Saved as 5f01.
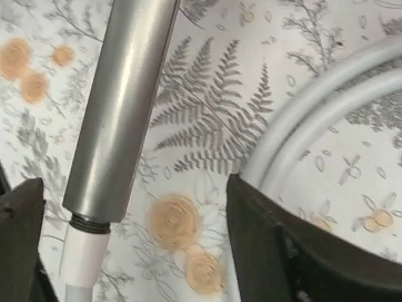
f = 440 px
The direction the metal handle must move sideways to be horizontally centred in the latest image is right.
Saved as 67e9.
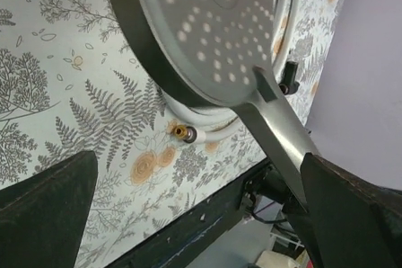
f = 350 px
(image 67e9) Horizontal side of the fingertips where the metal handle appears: right
